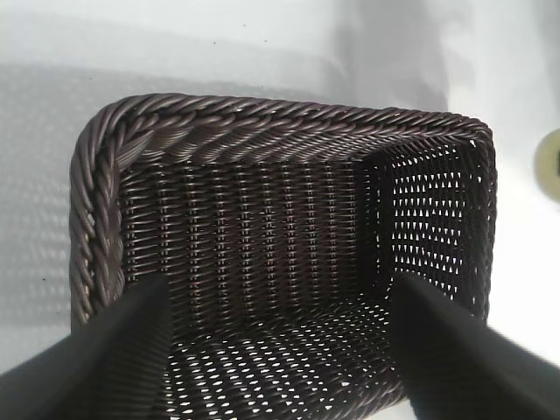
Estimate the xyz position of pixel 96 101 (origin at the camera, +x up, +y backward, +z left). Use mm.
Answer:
(58, -274, 113)

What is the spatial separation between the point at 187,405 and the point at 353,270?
0.170 m

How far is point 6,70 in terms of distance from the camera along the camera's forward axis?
0.248 metres

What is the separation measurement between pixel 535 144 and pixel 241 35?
398 mm

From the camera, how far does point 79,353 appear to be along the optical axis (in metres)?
0.080

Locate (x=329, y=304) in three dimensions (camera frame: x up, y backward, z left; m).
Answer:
(-0.084, -0.359, -0.035)

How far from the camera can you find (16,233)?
25.6 centimetres

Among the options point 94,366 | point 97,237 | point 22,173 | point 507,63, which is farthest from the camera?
point 507,63

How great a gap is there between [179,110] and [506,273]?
46.4 centimetres

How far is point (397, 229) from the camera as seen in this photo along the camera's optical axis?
0.364m

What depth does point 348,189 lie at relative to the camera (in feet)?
1.195

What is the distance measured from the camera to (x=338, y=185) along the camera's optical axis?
0.359 metres

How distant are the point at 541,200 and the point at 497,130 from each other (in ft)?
0.416

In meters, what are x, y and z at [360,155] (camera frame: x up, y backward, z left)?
(0.033, -0.351, -0.059)

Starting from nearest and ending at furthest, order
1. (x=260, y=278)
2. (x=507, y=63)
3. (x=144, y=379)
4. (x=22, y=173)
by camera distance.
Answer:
(x=144, y=379), (x=22, y=173), (x=260, y=278), (x=507, y=63)

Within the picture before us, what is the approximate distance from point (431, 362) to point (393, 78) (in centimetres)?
34.6

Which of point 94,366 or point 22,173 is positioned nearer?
point 94,366

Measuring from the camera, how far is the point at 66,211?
269mm

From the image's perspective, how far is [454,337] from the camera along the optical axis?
0.088 m

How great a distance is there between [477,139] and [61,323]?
0.938 feet

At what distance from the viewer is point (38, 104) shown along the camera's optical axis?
25.7cm

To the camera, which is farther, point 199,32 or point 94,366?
point 199,32

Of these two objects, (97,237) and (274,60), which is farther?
(274,60)
